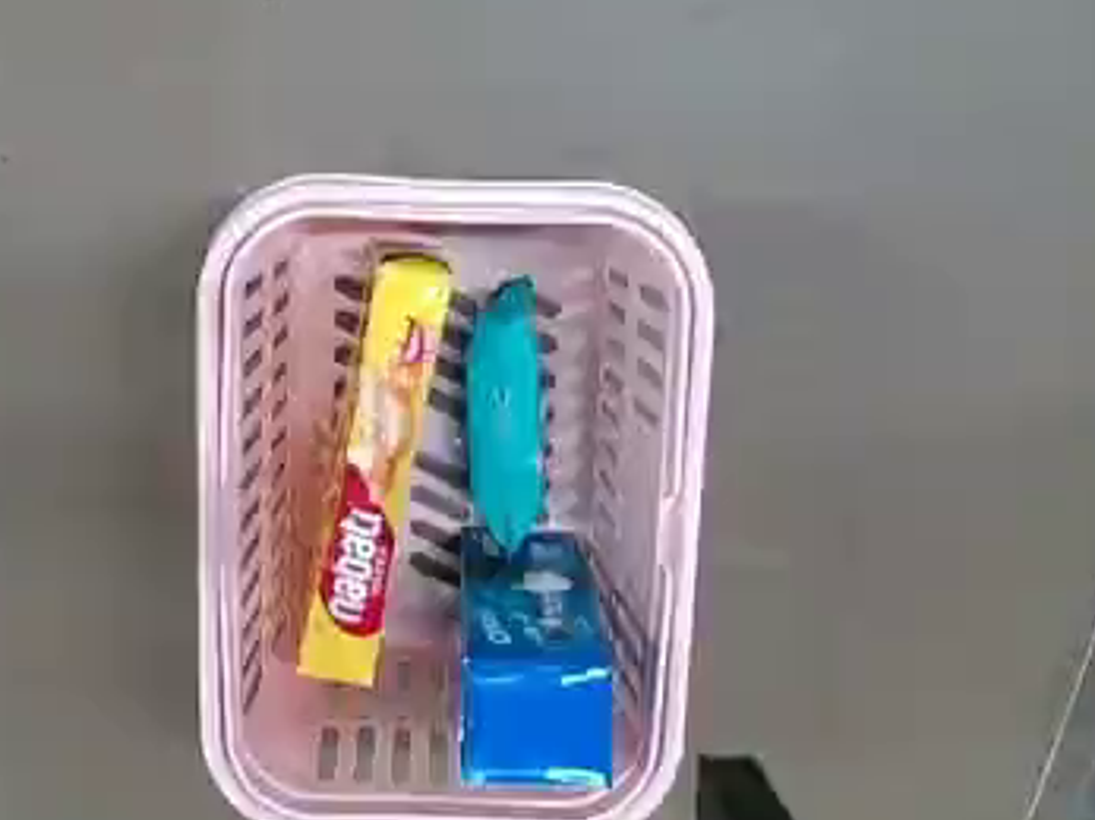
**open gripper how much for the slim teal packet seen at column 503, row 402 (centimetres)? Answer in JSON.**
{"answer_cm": 3.8}

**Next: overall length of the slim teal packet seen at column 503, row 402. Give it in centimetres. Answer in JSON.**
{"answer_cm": 12.8}

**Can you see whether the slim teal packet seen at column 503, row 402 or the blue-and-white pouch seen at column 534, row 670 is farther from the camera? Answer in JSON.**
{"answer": "slim teal packet"}

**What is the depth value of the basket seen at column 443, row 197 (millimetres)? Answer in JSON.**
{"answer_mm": 464}

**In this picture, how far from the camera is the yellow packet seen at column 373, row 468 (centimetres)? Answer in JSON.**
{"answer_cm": 54.2}

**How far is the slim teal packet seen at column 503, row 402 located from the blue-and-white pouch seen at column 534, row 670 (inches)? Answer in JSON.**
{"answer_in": 5.9}

